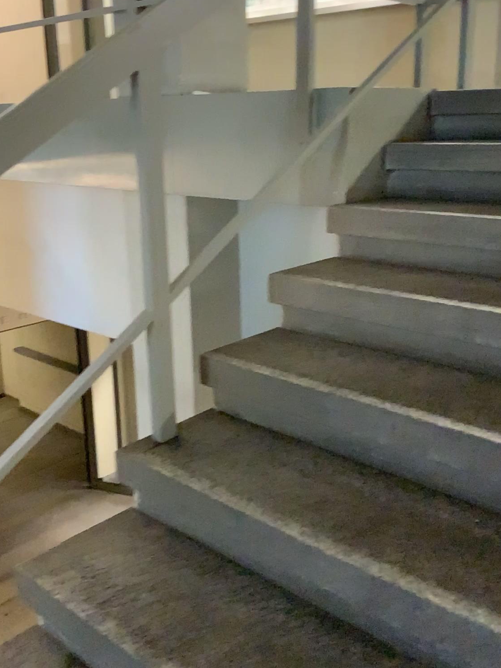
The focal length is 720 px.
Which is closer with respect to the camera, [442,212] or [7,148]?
[7,148]

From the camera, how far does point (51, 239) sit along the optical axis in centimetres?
389

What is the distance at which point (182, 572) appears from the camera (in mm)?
1505

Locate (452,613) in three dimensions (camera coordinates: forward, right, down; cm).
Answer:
(115, 32, 44)

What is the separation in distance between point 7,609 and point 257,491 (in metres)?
0.66

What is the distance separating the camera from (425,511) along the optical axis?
1.40m

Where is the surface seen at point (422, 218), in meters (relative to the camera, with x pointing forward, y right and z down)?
(1.95, 0.47, -0.31)

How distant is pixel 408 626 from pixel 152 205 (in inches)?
38.4

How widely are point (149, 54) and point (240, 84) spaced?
4.12 ft

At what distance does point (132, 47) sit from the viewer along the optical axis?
1427mm

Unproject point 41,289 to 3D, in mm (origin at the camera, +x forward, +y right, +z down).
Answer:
(4010, -1177, -250)

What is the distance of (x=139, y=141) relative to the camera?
1561 mm

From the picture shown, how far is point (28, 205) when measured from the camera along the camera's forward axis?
3893mm

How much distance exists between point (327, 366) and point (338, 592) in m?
0.58

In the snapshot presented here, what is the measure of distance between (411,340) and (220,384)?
49 centimetres

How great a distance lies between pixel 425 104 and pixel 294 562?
1.65 meters

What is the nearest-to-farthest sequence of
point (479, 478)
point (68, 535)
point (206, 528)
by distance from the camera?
point (479, 478) → point (206, 528) → point (68, 535)

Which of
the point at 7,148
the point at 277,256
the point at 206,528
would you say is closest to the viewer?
the point at 7,148

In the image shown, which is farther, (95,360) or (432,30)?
(432,30)

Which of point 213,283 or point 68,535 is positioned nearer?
point 68,535

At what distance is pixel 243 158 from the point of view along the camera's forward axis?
2.43 m

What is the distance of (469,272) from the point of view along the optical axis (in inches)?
75.6

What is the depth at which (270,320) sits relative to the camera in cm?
300
